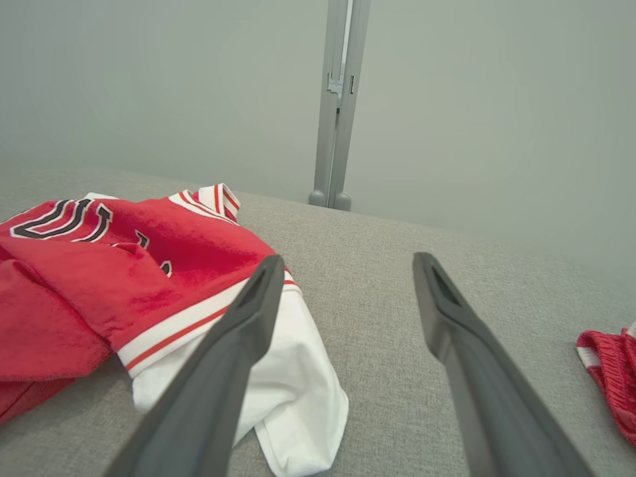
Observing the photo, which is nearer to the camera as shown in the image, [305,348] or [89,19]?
[305,348]

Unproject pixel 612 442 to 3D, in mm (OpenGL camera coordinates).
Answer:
(196, -136, -198)

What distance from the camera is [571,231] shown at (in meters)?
0.675

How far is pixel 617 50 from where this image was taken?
1.647 feet

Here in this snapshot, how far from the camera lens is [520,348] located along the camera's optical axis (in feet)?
0.841

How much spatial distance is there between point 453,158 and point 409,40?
0.236 m

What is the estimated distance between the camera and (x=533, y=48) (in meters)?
0.528

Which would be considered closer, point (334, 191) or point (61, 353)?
point (61, 353)

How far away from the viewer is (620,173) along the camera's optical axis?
0.597 metres

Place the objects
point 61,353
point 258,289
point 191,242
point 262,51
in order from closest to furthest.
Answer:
point 258,289
point 61,353
point 191,242
point 262,51

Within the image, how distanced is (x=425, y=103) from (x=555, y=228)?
1.301ft

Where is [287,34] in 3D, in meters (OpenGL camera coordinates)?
(-0.056, 0.369, -0.588)

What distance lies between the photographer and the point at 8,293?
175mm

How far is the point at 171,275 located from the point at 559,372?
307 millimetres

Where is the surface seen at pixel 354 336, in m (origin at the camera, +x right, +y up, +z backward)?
(0.028, -0.076, -0.251)

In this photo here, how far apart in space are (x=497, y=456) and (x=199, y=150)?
774mm

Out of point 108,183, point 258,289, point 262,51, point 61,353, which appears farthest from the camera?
point 262,51

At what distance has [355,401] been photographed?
0.208m

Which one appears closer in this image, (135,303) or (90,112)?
(135,303)

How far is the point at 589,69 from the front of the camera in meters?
0.524

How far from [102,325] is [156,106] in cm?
64.2

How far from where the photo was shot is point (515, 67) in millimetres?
547

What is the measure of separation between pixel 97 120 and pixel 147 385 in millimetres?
764
